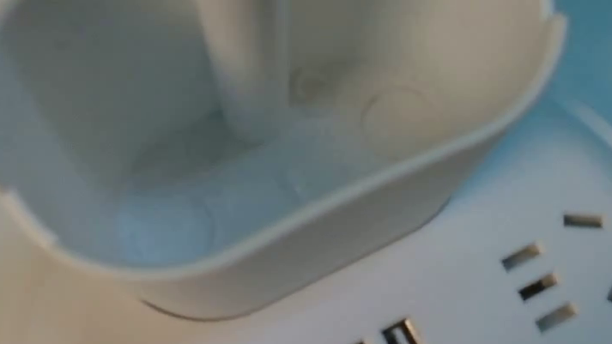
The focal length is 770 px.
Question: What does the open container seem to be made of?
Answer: Smooth, pale plastic

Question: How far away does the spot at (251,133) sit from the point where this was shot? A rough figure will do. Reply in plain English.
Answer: Measured from the camera, the spot at (251,133) is 5 inches away.

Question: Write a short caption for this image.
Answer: Empty pale container beside a slotted white surface

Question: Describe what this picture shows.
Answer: A blurry close-up looks down into an empty, pale container with rounded corners, next to a white surface with small rectangular slots and a patch of blue at the right.

